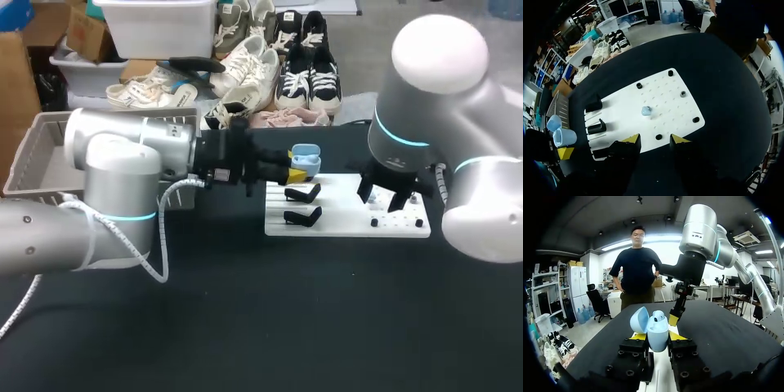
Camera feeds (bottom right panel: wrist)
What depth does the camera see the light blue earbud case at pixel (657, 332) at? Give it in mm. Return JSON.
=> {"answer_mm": 79}
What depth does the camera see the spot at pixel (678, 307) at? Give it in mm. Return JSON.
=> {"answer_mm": 202}
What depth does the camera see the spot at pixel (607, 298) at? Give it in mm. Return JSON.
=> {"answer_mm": 1999}
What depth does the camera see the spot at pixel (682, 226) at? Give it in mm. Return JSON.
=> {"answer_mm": 2185}
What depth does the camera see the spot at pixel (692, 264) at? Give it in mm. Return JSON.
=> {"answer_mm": 168}
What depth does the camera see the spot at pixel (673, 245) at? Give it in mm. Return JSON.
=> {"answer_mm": 2798}
